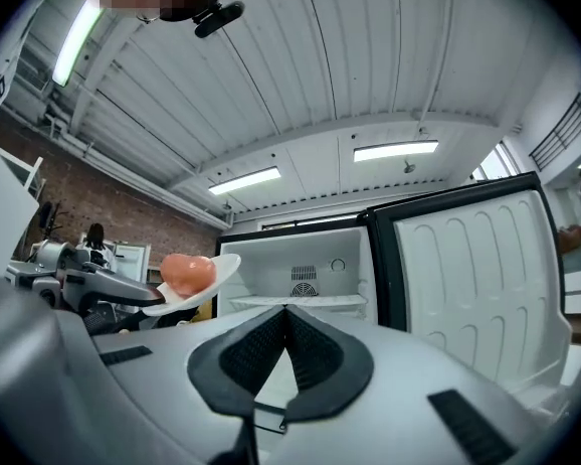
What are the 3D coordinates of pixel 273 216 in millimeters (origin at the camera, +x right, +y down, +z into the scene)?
(-419, -395, 3800)

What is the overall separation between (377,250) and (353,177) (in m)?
2.903

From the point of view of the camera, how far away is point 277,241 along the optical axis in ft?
1.213

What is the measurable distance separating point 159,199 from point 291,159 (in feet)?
8.063

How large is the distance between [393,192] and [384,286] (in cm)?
360.5

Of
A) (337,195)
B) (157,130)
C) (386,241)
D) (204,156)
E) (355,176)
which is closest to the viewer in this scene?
(386,241)

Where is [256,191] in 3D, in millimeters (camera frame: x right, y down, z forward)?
(-703, -856, 3067)

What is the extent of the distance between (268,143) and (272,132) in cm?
17.1

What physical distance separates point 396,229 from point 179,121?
2.368 metres

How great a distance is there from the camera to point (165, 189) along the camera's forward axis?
2318mm

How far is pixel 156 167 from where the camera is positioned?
2005mm

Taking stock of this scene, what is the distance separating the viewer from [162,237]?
233.8cm

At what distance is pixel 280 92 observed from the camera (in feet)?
4.106

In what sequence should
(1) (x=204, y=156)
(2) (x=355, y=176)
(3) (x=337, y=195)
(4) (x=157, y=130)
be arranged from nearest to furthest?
(4) (x=157, y=130), (1) (x=204, y=156), (2) (x=355, y=176), (3) (x=337, y=195)

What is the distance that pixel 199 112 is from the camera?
1.320 metres

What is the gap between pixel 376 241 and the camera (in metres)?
0.260

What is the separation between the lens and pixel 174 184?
2235 millimetres

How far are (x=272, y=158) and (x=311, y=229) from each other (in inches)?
86.66

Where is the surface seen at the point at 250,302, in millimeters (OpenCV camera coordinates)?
(-103, 183, 369)

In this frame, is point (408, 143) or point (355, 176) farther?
point (355, 176)

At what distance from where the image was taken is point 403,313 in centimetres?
19.6

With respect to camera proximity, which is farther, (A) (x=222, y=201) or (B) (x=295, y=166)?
(A) (x=222, y=201)

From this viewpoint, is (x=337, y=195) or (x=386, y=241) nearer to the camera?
(x=386, y=241)
